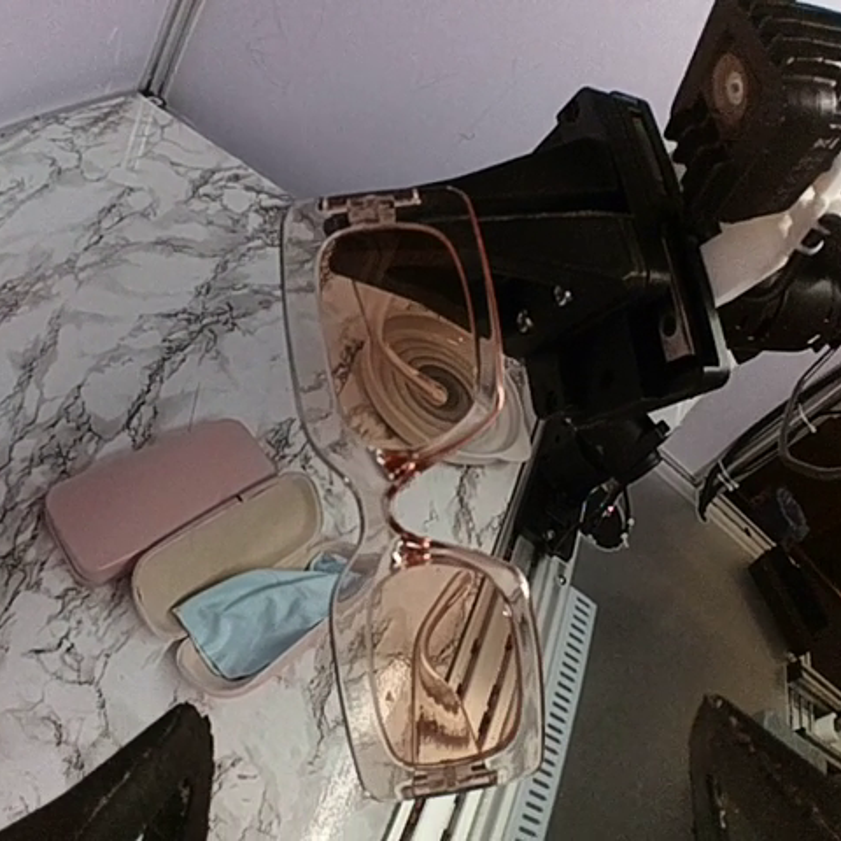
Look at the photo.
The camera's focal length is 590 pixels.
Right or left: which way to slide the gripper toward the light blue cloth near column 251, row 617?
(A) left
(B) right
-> (A) left
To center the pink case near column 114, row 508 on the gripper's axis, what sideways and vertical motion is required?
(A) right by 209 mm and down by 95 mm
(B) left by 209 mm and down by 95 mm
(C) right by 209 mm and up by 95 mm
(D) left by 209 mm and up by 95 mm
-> (B) left by 209 mm and down by 95 mm
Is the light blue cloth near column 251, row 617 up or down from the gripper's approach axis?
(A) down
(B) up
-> (A) down
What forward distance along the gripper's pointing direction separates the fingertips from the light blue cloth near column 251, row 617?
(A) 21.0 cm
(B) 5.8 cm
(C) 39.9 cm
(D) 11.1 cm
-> (A) 21.0 cm
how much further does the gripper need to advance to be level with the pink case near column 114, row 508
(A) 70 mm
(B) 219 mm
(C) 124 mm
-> (B) 219 mm
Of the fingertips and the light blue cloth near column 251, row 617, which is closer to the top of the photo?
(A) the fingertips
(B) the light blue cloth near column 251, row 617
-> (B) the light blue cloth near column 251, row 617
